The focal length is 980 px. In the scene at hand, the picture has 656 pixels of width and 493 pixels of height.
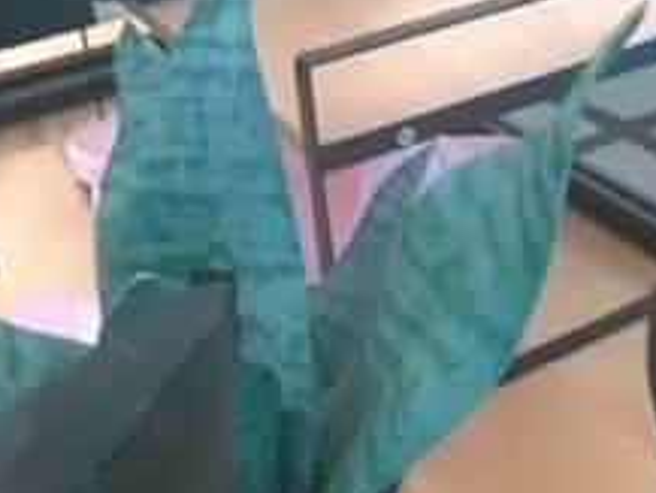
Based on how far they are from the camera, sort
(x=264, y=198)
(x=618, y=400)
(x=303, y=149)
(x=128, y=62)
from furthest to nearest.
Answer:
(x=618, y=400) > (x=303, y=149) > (x=128, y=62) > (x=264, y=198)

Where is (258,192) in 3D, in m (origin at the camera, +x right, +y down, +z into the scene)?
(-0.016, -0.012, 0.221)

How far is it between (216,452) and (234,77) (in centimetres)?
12.8

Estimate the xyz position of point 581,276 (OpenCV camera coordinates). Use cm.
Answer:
(13.4, 1.5, 51.9)

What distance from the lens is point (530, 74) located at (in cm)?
39.0

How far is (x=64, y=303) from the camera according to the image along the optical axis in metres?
0.546

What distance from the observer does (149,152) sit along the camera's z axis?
0.223 m

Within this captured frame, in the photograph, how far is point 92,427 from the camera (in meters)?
0.074

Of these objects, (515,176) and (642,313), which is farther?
(642,313)

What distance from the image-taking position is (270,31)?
465mm

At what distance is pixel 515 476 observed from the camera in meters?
0.407

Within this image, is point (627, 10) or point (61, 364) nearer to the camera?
point (61, 364)

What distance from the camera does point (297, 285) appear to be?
22.3 cm

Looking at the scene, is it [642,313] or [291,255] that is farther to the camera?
[642,313]

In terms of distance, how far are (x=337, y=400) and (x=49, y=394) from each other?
0.148 m

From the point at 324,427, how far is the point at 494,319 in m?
0.055

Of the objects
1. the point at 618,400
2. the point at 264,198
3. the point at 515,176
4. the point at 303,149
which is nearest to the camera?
the point at 515,176

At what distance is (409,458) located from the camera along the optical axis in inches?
7.47

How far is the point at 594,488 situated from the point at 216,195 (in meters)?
0.242

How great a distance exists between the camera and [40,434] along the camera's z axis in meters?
0.073

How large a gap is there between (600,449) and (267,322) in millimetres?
238

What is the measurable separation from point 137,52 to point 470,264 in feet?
0.436

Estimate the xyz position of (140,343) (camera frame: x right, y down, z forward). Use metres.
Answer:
(-0.017, 0.009, 0.091)
